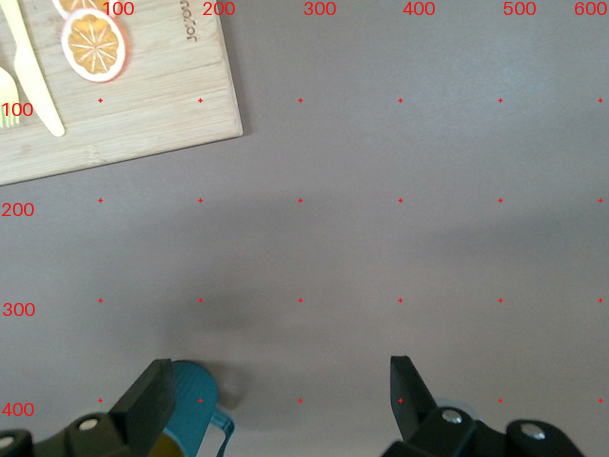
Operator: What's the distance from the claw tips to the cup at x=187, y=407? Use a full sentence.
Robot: The Euclidean distance from the gripper fingertips to the cup at x=187, y=407 is 8.9 inches.
